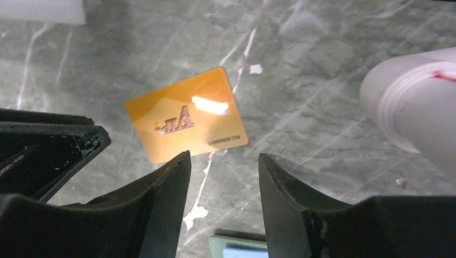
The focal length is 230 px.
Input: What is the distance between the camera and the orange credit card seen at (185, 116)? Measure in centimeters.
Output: 17 cm.
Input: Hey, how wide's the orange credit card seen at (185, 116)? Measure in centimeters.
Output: 5 cm.
